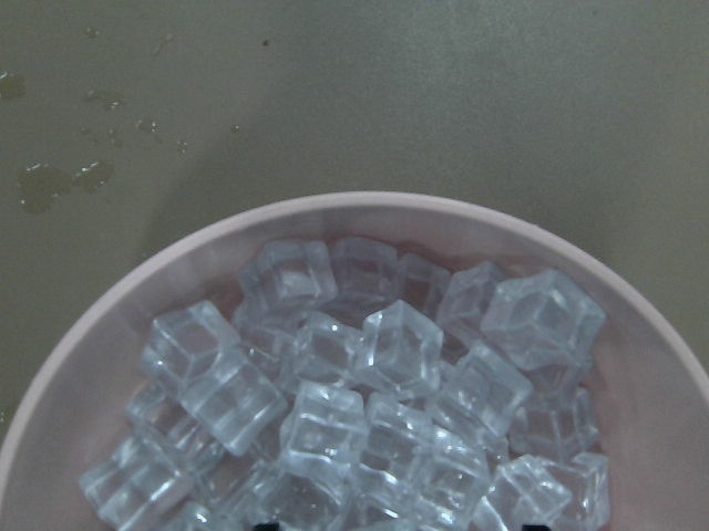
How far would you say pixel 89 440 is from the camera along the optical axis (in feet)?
0.525

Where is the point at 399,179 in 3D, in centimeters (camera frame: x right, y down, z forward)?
(1.9, -3.7, 22.4)

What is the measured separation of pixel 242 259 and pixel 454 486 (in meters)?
0.101

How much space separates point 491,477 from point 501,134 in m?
0.140

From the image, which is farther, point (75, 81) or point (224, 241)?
point (75, 81)

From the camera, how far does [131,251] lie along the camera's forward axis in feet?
0.735

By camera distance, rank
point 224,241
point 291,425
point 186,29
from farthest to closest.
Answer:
point 186,29, point 291,425, point 224,241

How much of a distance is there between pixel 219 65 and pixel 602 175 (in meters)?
0.174

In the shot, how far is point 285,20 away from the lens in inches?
8.70

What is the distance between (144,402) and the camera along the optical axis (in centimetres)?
17.0

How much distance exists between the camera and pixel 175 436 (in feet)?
0.552

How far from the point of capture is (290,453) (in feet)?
0.539

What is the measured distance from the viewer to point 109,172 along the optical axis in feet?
0.730

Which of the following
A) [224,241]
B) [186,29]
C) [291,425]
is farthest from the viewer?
[186,29]

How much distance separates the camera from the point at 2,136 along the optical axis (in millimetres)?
222

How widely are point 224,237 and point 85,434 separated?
0.270 feet

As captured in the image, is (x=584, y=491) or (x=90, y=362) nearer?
(x=90, y=362)

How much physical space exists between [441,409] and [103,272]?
0.512 feet

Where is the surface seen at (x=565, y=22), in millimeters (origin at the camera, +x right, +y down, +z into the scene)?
(91, -105, 222)

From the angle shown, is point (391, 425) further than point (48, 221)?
No

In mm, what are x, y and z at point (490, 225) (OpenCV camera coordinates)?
(34, -10, 130)

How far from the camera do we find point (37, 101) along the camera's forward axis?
221 mm

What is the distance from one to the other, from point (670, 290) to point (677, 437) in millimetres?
103
